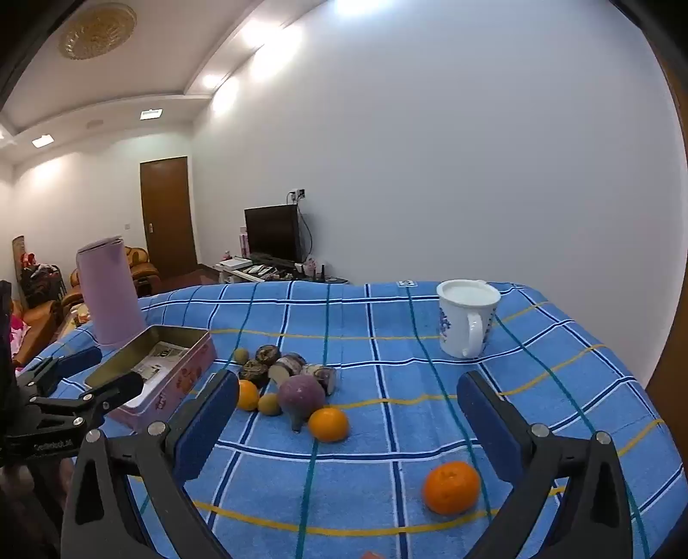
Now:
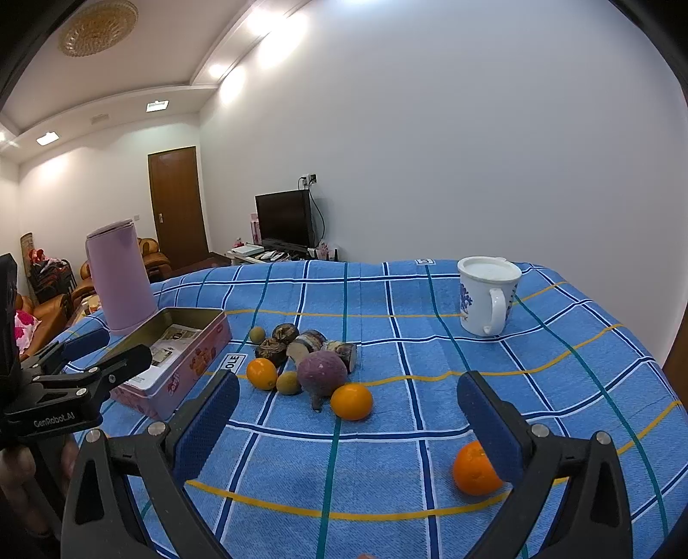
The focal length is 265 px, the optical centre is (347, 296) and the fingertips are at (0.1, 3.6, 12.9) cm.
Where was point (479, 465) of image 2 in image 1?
[450, 485]
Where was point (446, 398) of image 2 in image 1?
[421, 421]
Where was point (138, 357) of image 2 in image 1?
[130, 385]
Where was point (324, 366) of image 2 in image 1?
[302, 390]
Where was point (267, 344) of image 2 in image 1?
[250, 366]
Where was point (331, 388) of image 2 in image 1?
[309, 410]
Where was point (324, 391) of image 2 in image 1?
[302, 414]
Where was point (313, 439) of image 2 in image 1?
[292, 458]
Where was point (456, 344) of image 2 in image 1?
[433, 367]
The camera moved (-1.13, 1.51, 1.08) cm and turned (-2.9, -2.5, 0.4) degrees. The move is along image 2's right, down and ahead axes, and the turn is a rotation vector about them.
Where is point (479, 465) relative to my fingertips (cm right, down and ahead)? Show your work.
In image 1: (450, 485)
Lens distortion: too large to triangulate
Depth by eye ≈ 14.3 cm
Right of the camera ≈ 9.4 cm
Down from the camera ≈ 12.0 cm
Offset = (right, down, depth) - fingertips = (9.4, 12.0, 14.3) - (0.1, 3.6, 12.9) = (9.3, 8.4, 1.4) cm
Would closing now pinch that exact spot? no
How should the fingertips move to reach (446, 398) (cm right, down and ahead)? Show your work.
In image 1: (421, 421)
Lens distortion: too large to triangulate
Depth by eye ≈ 24.4 cm
Right of the camera ≈ 10.2 cm
Down from the camera ≈ 10.5 cm
Offset = (right, down, depth) - fingertips = (10.2, 10.5, 24.4) - (0.1, 3.6, 12.9) = (10.1, 6.9, 11.5) cm
Would closing now pinch that exact spot? no
